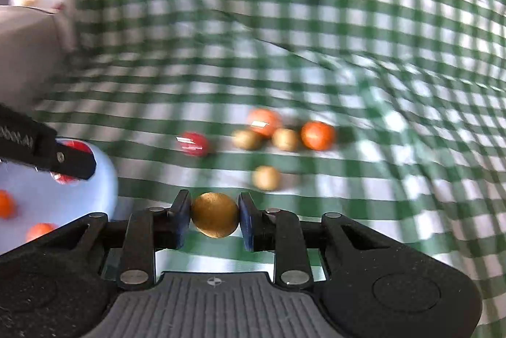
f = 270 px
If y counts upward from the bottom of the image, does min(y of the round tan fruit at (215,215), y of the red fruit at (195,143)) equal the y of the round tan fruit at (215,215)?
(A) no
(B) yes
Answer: B
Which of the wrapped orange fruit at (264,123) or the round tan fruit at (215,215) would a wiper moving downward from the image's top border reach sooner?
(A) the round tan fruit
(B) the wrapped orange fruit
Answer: B
